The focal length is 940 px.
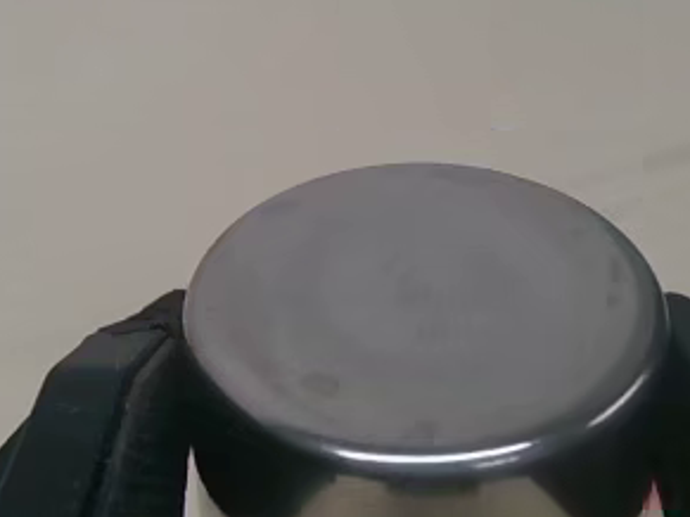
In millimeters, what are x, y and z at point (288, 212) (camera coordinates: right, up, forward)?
(-6, 5, 104)

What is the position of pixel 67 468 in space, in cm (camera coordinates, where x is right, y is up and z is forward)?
(-2.0, -1.5, 6.7)

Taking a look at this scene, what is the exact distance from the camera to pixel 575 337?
8.4 centimetres

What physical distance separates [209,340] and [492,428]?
27mm

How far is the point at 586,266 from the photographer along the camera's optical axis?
3.67 inches

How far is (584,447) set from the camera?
0.076 m

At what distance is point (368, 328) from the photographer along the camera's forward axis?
3.42 inches

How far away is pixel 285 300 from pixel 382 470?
0.023 metres

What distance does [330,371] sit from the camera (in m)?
0.082

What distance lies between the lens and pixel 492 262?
95 millimetres

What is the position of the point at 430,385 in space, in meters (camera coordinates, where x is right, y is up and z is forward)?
(0.007, -0.011, 0.080)

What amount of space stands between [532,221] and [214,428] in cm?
4.1

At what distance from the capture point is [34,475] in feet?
0.219

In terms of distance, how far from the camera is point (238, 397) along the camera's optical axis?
0.262 feet

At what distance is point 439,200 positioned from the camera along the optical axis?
4.13 inches
